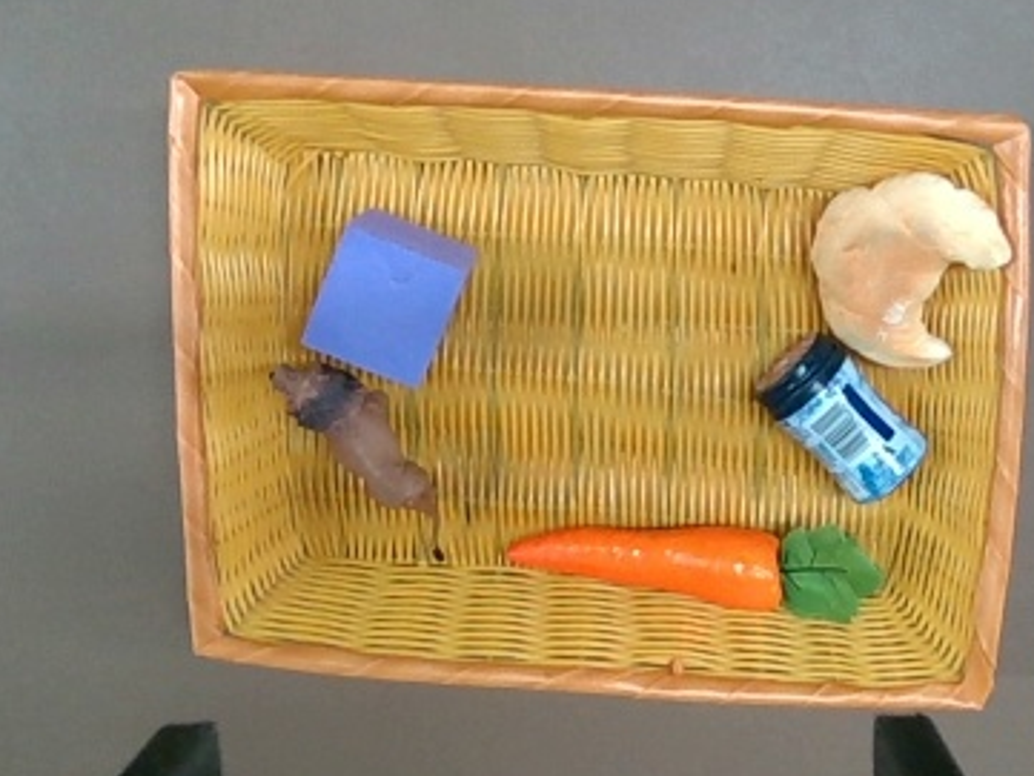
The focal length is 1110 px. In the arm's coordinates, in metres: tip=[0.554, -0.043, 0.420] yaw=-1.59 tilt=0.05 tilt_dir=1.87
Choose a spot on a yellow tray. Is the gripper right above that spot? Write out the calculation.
Yellow tray: at (620, 382)
Going straight down, the gripper lands at: (635, 340)
Gap right in the image ≈ -0.009 m
Gap up in the image ≈ -0.021 m
Image right, in the arm's axes = (cos(yaw), sin(yaw)) = (cos(-1.59), sin(-1.59)) = (-0.019, -1.000)
Image up, in the arm's axes = (-sin(yaw), cos(yaw)) = (1.000, -0.019)
Move = gap right · image right + gap up · image up = -0.009 · (-0.019, -1.000) + (-0.021) · (1.000, -0.019) = (-0.021, 0.009) m
Goal = tip + move = (0.554, -0.043) + (-0.021, 0.009) = (0.533, -0.034) m
Distance to move = √((-0.021)² + 0.009²) = 0.023 m
Lined up (within 0.02 m)? 0.023 ≥ 0.02, so no
